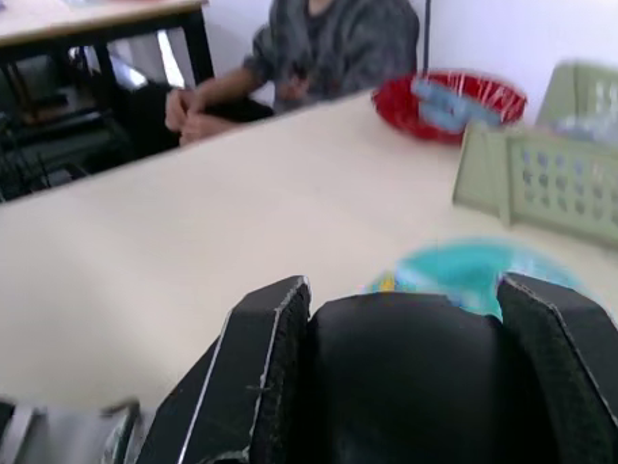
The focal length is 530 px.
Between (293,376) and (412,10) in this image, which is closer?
(293,376)

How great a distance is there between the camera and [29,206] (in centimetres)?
73.4

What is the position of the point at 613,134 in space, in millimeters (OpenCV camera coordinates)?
(351, -113, 589)

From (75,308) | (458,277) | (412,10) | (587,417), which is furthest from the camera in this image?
(412,10)

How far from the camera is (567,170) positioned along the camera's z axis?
1.655 feet

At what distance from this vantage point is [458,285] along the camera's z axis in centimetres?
31.7

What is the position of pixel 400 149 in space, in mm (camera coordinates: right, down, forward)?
(130, -116, 753)

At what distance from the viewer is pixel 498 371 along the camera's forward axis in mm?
74

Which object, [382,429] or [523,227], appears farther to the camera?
[523,227]

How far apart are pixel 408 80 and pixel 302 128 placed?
18.7 cm

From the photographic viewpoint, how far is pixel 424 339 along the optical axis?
0.252 ft

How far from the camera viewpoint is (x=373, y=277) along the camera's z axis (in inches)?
20.67

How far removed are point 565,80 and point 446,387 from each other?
0.72 m

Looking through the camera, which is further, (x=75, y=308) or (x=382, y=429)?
(x=75, y=308)

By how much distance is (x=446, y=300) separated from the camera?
88mm

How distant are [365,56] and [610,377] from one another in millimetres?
1100

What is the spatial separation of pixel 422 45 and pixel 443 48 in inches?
4.02

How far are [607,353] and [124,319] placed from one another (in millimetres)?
507

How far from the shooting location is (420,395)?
0.07 meters

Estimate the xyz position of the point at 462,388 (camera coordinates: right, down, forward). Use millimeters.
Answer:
(21, 21, 70)

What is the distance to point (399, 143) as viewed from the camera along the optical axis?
0.77 m

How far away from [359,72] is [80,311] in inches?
29.87

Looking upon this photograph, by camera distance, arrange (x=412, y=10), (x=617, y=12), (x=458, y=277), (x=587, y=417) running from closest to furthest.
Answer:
(x=587, y=417) → (x=458, y=277) → (x=617, y=12) → (x=412, y=10)
